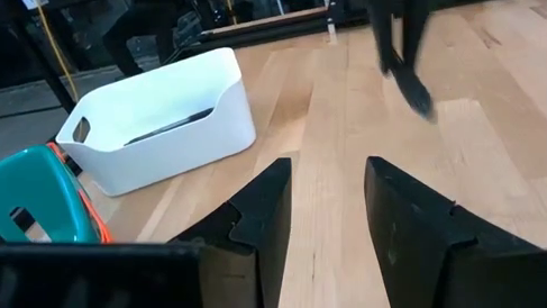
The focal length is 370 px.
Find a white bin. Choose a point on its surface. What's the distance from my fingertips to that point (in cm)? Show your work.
Where the fingertips would meet: pixel (331, 175), depth: about 11.0 cm
White bin: pixel (143, 102), depth: about 48.0 cm
Forward = object depth - fingertip depth = 48.0 - 11.0 = 37.0 cm
Right of the fingertips: about -21.4 cm
Down from the fingertips: about -3.1 cm
Total distance = sqrt(forward^2 + right^2 + down^2) = sqrt(37.0^2 + (-21.4)^2 + (-3.1)^2) = 42.9 cm
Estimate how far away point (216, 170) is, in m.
0.390
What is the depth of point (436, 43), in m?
0.529
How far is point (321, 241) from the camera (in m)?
0.277
